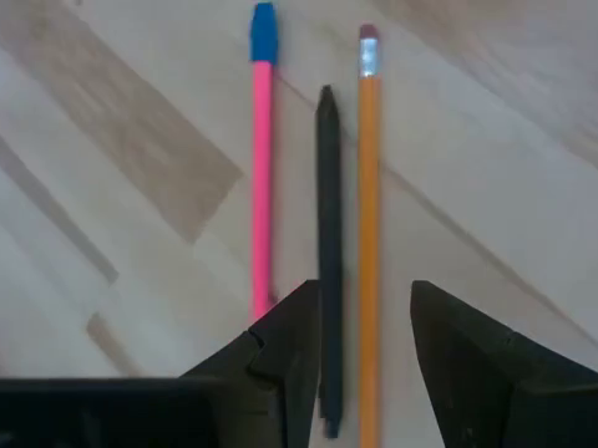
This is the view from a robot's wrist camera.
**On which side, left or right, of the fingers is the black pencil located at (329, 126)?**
left

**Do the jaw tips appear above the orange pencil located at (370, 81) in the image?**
No.

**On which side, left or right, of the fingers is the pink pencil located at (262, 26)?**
left

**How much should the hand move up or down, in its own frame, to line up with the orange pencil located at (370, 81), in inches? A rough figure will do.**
Go 2 inches up.

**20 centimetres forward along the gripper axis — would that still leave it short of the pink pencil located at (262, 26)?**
No

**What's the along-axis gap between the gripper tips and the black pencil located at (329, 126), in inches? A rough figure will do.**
Around 3 inches forward.

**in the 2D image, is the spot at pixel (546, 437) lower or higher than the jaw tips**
The spot at pixel (546, 437) is lower in the 2D image.

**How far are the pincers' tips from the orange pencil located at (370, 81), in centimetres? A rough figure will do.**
About 9 centimetres straight-line.

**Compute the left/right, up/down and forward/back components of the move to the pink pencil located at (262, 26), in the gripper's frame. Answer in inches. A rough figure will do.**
Go 2 inches left, 3 inches up and 4 inches forward.

